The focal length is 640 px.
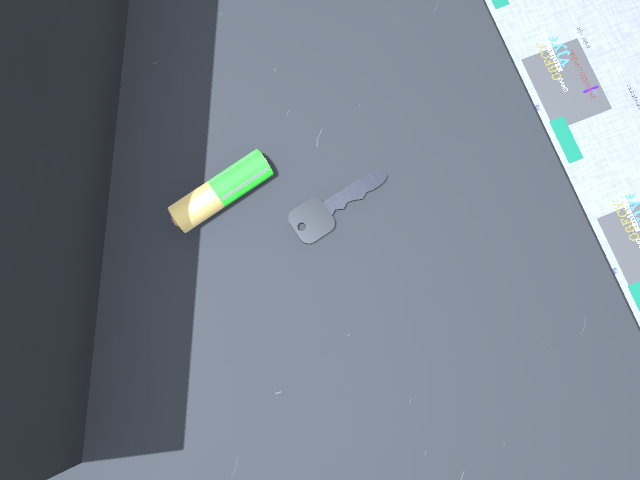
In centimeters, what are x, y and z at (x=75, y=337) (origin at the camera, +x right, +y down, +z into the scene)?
(-10.4, 4.2, 27.2)

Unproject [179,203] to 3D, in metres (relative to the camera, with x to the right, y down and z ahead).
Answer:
(-0.064, -0.017, 0.292)

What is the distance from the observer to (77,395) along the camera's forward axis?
27.7 centimetres

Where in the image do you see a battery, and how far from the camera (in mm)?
(220, 191), 291 mm

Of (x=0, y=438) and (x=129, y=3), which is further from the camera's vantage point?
(x=129, y=3)

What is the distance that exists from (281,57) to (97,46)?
3.41 inches

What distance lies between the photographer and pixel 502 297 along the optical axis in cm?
29.6

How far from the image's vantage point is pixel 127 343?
29.4cm

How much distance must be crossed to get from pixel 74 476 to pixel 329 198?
170 millimetres

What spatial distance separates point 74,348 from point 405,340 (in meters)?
0.145

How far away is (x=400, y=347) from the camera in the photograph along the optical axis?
0.962 feet

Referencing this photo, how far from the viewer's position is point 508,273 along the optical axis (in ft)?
0.979

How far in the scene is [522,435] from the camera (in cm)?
28.6

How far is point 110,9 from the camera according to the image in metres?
0.297

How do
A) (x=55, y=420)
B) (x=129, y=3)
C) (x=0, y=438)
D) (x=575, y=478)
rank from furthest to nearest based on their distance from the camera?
(x=129, y=3) > (x=575, y=478) > (x=55, y=420) > (x=0, y=438)

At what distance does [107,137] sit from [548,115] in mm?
1109

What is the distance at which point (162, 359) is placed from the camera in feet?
0.962

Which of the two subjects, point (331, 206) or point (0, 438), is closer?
point (0, 438)
